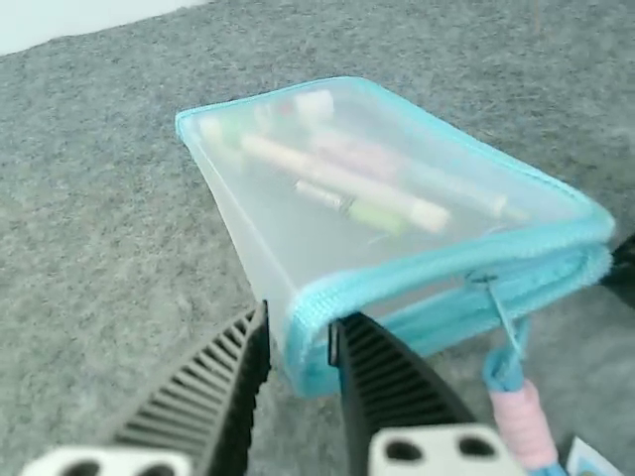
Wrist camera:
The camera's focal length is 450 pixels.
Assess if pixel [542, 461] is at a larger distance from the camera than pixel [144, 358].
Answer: no
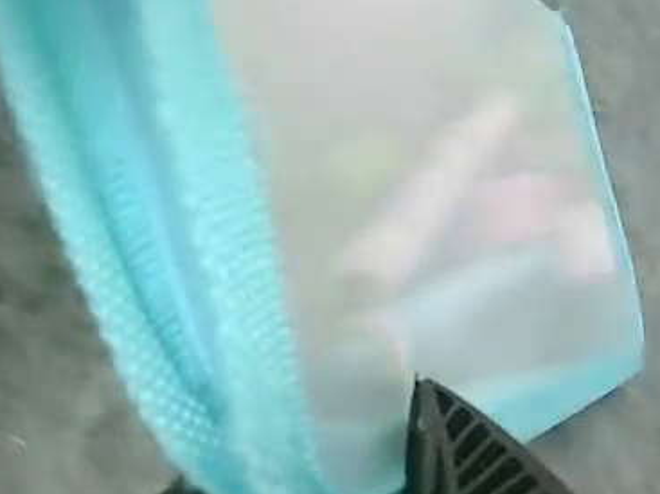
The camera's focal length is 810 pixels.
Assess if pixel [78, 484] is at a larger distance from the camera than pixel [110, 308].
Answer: yes
